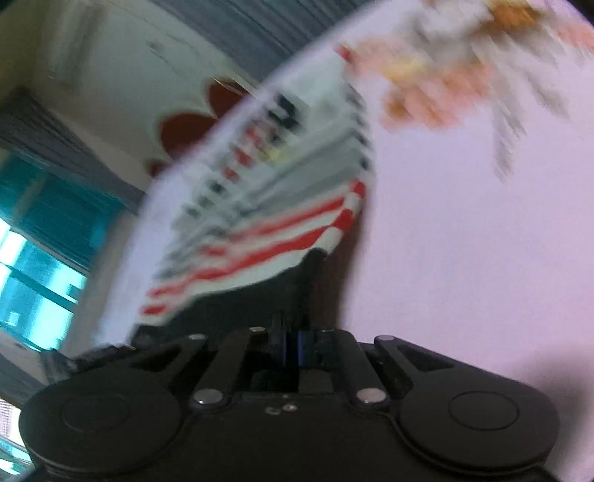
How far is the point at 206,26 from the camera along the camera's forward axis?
1235 mm

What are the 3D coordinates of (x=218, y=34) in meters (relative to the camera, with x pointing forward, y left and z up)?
(1.286, 0.494, 1.382)

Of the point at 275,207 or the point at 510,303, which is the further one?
the point at 275,207

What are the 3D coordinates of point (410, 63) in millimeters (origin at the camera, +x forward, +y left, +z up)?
(244, -131, 220)

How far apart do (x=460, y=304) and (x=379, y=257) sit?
0.206 ft

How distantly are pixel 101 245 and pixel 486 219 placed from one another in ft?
9.38

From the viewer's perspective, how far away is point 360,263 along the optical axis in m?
0.18

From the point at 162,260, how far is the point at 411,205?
1.677 feet

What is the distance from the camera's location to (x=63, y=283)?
2.56m

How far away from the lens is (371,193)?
0.20 meters

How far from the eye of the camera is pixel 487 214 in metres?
0.13

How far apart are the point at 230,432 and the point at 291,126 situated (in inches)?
15.85

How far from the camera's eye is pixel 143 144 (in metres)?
2.17

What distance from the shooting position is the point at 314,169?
27.0 cm

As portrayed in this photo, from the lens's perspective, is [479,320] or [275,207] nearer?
[479,320]

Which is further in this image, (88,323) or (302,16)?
(88,323)

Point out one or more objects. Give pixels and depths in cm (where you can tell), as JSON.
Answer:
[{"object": "bedsheet", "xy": [464, 241], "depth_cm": 13.2}, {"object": "bright window", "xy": [33, 260]}]

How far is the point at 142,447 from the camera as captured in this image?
3.6 centimetres
